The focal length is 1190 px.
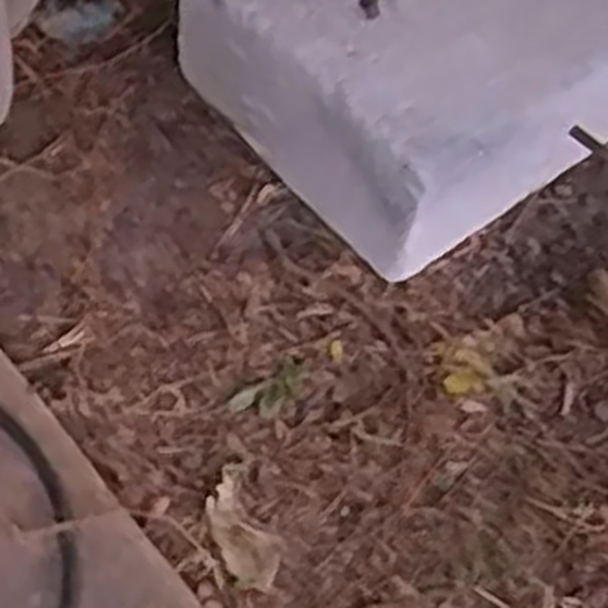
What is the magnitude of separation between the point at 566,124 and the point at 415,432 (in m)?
0.18

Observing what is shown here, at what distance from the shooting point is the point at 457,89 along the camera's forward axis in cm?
60.8

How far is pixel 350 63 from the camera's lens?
61.5 cm

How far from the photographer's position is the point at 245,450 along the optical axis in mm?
584

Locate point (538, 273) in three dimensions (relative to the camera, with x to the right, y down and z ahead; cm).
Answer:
(13.3, -1.7, 68.5)

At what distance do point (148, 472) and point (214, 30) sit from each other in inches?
9.86

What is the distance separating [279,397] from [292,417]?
14 mm

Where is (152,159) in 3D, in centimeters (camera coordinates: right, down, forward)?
(-8.8, -8.4, 68.1)

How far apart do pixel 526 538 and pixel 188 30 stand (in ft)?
1.10

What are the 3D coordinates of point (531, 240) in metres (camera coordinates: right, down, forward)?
(0.131, -0.037, 0.700)

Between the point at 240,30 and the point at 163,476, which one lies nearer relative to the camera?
the point at 163,476

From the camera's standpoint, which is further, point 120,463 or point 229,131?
point 229,131

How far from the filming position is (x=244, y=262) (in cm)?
65.4

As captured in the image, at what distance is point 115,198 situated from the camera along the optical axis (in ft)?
2.18

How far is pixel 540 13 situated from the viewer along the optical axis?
2.141 ft

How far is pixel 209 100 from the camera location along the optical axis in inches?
27.64

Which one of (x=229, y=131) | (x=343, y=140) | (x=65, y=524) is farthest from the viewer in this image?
(x=229, y=131)

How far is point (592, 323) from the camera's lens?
65.5 cm

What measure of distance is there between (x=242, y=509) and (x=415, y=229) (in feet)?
0.56

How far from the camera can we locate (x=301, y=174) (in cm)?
67.1

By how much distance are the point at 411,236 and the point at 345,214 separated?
5.3 centimetres

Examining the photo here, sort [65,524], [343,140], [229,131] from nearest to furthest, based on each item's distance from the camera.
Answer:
[65,524]
[343,140]
[229,131]

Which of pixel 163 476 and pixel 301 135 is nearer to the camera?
pixel 163 476
